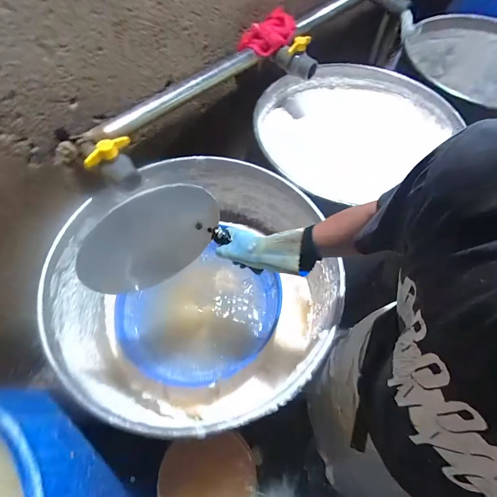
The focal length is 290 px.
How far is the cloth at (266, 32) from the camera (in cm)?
109.8
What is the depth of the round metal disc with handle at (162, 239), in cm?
67.1
